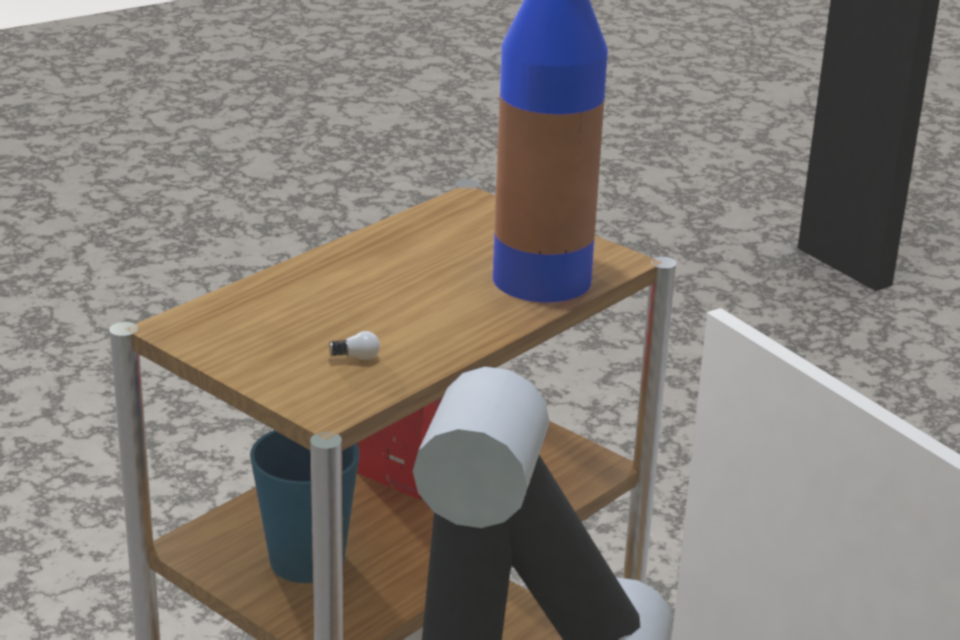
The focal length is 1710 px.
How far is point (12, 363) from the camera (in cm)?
375.4
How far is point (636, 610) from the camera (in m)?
1.034
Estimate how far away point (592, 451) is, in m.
1.449
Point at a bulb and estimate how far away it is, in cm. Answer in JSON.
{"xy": [356, 346], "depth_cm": 117.8}
